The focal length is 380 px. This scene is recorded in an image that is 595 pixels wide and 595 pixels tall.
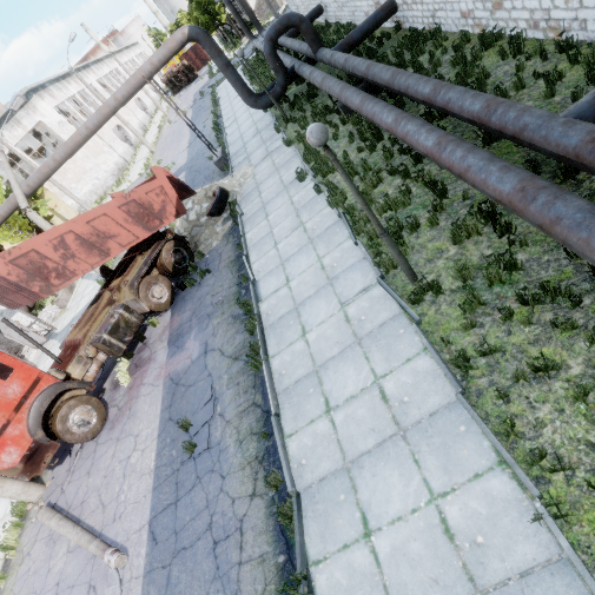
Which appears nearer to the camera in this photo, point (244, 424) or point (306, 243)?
point (244, 424)

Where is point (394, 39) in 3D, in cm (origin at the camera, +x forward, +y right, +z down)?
(1574, 408, -1084)

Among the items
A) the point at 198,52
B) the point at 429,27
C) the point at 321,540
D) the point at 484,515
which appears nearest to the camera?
the point at 484,515

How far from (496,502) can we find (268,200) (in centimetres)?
1149

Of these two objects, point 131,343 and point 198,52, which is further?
point 198,52

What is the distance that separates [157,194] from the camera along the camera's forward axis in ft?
42.9

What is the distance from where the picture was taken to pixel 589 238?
4195 millimetres

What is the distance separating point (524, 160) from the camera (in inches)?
259

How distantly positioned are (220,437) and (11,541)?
698 centimetres

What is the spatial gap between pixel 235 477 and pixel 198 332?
4915 millimetres

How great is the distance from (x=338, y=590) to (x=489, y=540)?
79.6 inches

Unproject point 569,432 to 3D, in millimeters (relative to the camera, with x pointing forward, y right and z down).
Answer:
(4267, 3161, 1574)

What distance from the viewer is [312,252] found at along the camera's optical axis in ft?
32.2

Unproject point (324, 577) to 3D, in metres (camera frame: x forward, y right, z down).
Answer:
(4.98, 0.36, 3.72)

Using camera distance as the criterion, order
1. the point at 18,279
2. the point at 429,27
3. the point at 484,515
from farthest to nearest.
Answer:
the point at 429,27 > the point at 18,279 > the point at 484,515

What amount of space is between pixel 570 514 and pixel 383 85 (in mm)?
10968

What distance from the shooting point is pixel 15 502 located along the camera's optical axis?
11.5 m

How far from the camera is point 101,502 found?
894 cm

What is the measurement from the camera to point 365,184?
378 inches

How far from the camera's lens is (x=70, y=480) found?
1040cm

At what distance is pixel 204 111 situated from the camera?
34.4 metres

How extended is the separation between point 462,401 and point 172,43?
17.8 m

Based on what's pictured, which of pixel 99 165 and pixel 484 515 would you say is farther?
pixel 99 165
